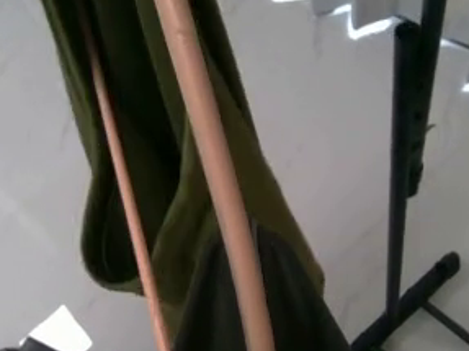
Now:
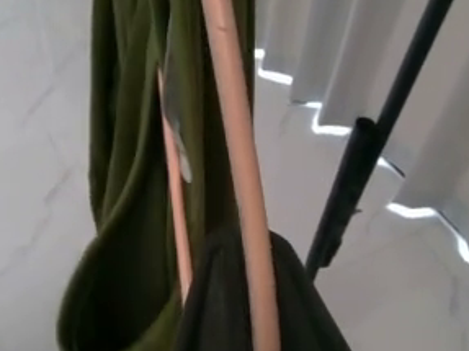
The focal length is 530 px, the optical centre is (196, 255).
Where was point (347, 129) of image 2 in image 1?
[388, 23]
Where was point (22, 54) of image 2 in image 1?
[38, 80]
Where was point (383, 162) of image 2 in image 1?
[443, 43]
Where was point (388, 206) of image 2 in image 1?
[463, 88]
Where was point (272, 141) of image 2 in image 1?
[311, 66]
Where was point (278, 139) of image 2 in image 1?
[317, 62]
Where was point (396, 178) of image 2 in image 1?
[463, 54]
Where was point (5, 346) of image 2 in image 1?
out of view
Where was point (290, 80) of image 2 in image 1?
out of view
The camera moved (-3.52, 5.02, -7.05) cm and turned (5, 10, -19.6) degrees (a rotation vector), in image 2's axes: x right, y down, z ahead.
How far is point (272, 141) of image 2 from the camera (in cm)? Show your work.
In image 1: (311, 66)
Lens distortion: small
With the camera's turn undone = (311, 66) rotated by (-5, -10, 19.6) degrees = (263, 152)
Shift in y = 152 - 141 = 11 px
Pixels from centre = 152 - 255 = -103 px
Depth = (focal length * move down - pixels from centre * move ahead) / shift = (530 * 5.02 - (-103) * (-7.05)) / 11 = (2660.6 - 726.15) / 11 = 1934.45 / 11 = 175.9 cm
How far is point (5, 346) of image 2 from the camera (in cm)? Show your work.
In image 1: out of view, so can't triangulate
Depth by eye: about 122.8 cm
